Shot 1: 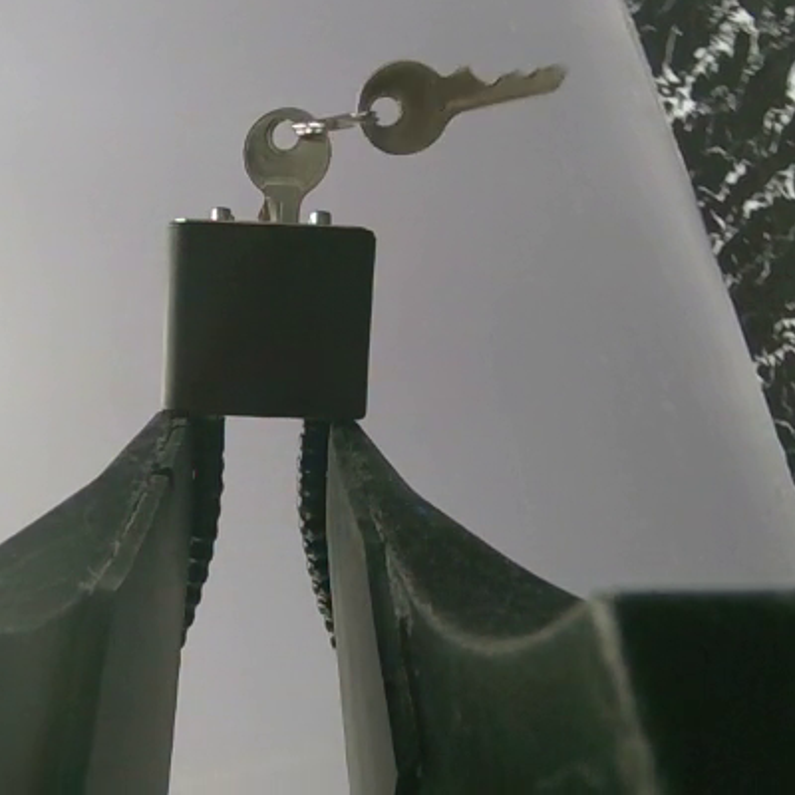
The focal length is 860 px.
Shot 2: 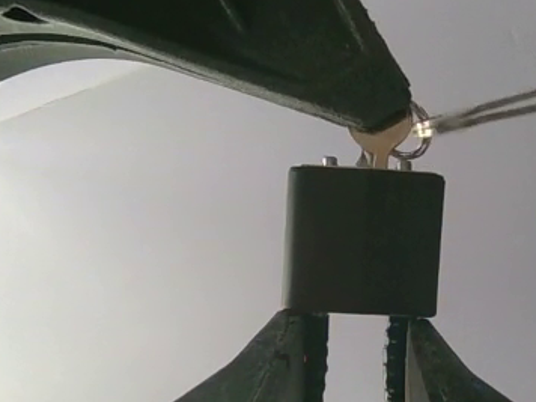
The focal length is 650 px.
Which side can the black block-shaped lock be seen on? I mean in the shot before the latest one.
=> left
